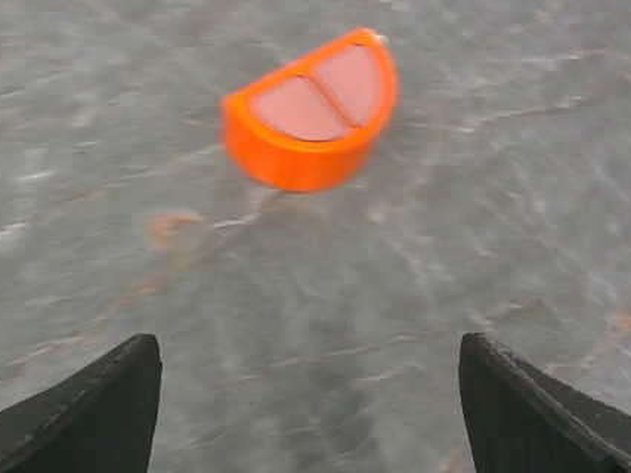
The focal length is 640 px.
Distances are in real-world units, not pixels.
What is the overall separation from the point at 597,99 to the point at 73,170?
22.5 centimetres

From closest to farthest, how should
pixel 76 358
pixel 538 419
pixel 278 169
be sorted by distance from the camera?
pixel 538 419 < pixel 76 358 < pixel 278 169

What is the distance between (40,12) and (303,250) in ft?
0.470

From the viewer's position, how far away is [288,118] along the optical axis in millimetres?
221

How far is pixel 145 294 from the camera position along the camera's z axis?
0.222 meters

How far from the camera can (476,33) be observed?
29.1cm

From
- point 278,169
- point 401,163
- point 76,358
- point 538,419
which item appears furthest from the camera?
point 401,163

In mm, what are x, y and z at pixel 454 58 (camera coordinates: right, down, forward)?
(61, -78, 284)

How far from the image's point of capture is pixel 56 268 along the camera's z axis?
0.723 ft

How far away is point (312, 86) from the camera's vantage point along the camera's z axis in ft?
0.747

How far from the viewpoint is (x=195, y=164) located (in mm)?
244

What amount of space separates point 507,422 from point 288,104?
0.469 feet

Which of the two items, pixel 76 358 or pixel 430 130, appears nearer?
pixel 76 358

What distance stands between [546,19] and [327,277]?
0.169 metres

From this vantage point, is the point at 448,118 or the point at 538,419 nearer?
the point at 538,419

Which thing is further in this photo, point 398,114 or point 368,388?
point 398,114

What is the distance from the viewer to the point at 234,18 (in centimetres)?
27.3

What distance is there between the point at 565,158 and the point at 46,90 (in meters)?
0.212

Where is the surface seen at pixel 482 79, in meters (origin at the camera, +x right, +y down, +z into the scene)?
(0.073, -0.068, 0.282)

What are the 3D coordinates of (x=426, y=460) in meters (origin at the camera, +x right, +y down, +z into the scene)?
(0.038, 0.077, 0.215)

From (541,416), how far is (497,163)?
0.606 feet

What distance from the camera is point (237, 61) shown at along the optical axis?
26.5cm

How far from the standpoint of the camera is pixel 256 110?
221mm
